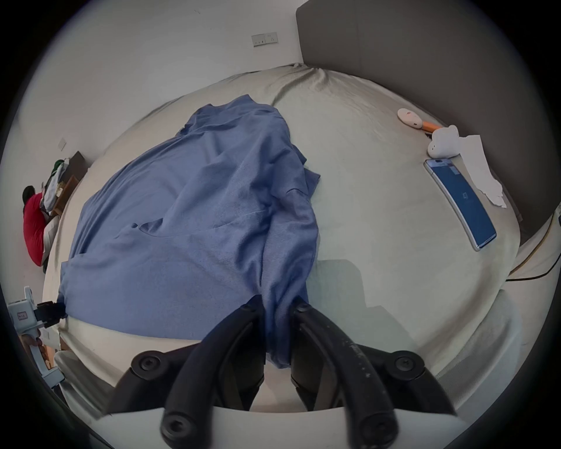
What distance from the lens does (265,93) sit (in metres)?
0.401

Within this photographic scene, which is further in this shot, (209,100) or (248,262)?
(209,100)

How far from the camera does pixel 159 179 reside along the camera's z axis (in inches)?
8.93

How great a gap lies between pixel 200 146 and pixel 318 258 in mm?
267

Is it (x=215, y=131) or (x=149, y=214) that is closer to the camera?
(x=149, y=214)

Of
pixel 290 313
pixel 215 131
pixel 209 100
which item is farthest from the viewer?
pixel 209 100

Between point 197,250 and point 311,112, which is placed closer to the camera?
point 197,250

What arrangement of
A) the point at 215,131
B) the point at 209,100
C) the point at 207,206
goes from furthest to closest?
the point at 209,100 > the point at 215,131 > the point at 207,206

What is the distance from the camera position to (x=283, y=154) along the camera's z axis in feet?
0.589

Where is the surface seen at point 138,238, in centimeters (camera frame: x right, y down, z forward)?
(-18.8, 1.7, 16.5)

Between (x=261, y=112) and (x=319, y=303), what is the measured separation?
33.8 centimetres

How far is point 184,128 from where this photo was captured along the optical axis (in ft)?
1.026

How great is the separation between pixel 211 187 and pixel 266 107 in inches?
9.51

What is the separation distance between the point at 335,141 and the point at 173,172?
25.6 centimetres

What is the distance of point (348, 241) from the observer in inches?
5.41

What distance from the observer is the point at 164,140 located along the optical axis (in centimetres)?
33.9

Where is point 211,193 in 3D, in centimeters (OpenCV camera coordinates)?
(-8.0, -3.7, 17.8)

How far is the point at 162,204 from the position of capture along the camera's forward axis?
19.3cm

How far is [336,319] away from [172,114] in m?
0.866

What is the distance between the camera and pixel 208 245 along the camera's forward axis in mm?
140

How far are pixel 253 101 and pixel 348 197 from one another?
37.2 cm

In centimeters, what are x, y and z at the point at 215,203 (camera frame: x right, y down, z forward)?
(-6.9, -2.3, 16.8)

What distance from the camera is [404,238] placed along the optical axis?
12.9cm
